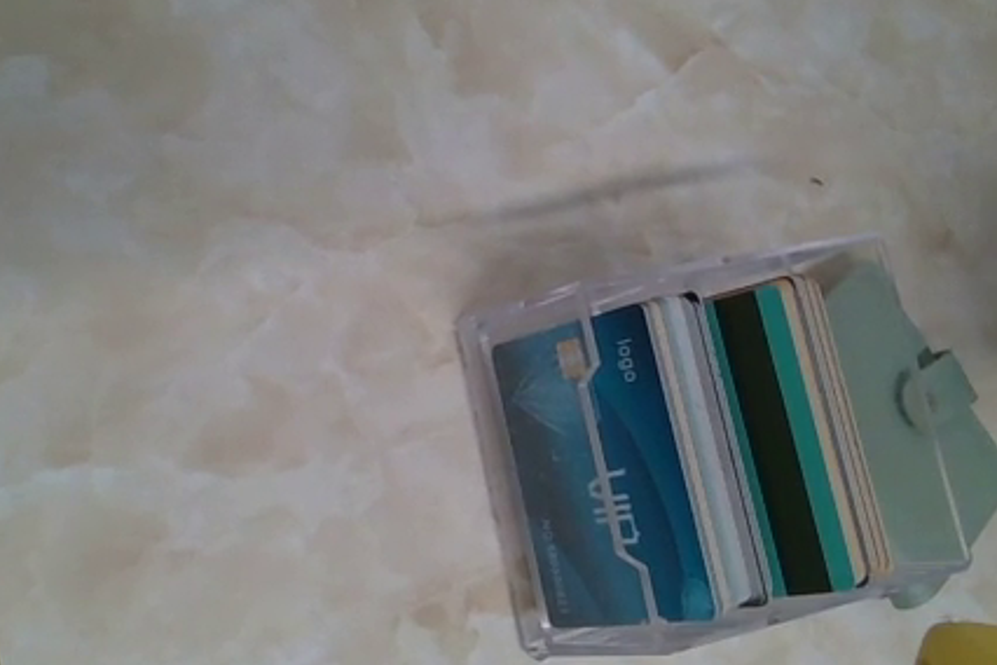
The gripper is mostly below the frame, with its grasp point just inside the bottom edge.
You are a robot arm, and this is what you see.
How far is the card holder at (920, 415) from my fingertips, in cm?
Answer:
29.8
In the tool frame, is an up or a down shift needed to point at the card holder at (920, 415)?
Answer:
down
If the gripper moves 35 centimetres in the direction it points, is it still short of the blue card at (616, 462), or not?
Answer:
no
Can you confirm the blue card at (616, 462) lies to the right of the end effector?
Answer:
yes
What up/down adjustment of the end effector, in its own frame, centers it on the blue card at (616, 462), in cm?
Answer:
down: 7.2
